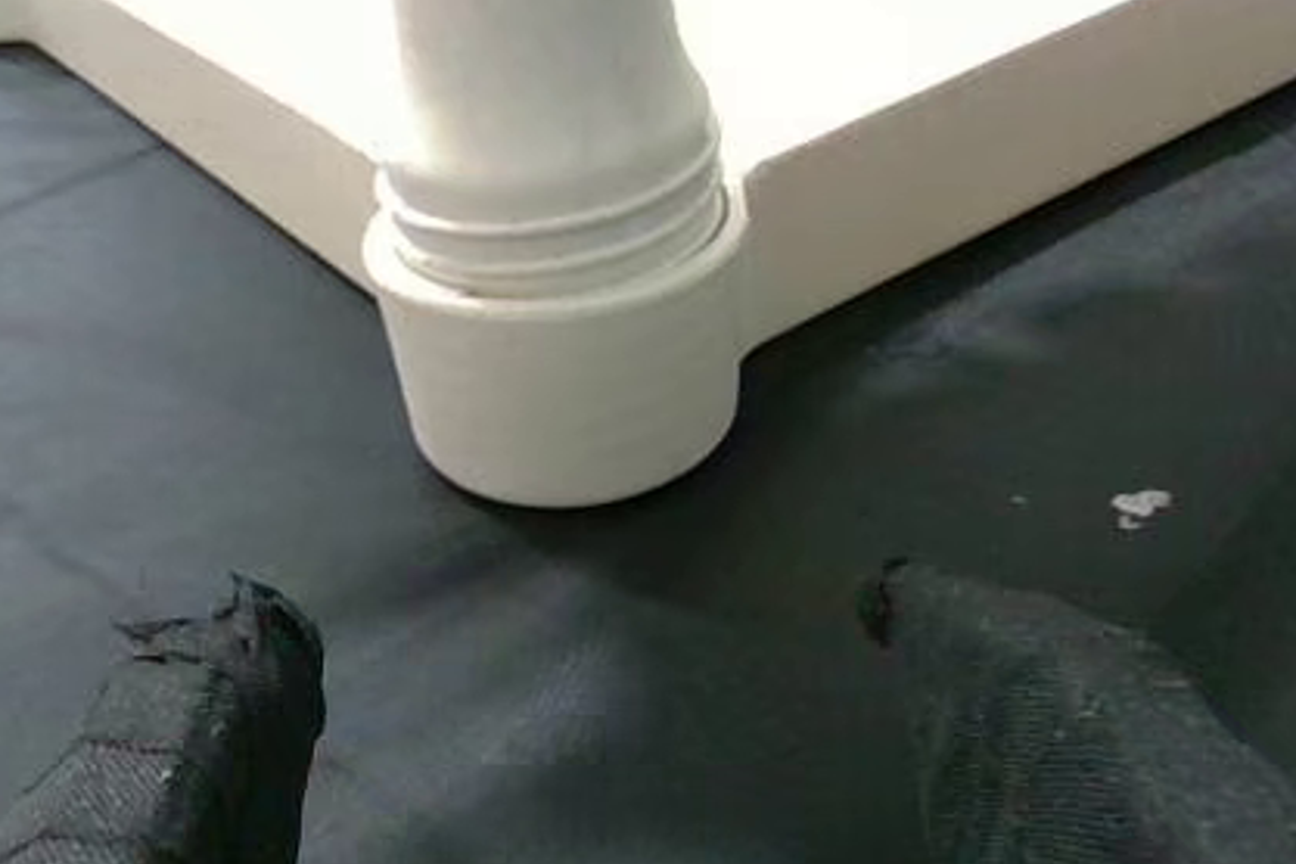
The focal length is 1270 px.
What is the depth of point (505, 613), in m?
0.175
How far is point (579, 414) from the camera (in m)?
0.177
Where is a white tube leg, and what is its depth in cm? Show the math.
Location: (557, 228)
Opposite edges: (402, 138), (716, 130)
Span in the image = √((716 − 402)² + (138 − 130)²) = 314 px
Actual span ≈ 4.1 cm
Distance from the camera = focal length × actual span ÷ span in the image = 1270 × 4.1 ÷ 314 = 16.6 cm
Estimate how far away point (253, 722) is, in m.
0.084
